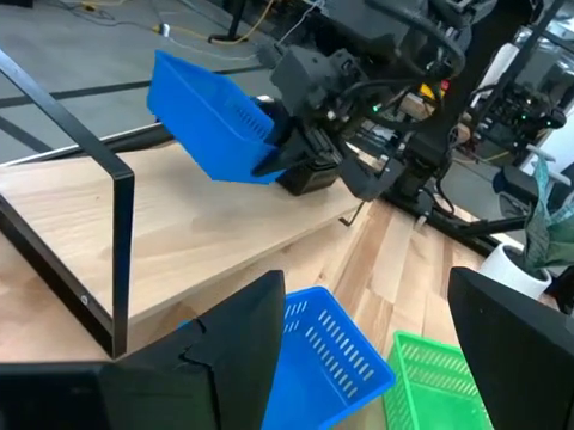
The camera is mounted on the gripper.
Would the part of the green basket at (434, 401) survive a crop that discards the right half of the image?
No
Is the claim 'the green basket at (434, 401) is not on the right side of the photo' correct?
No
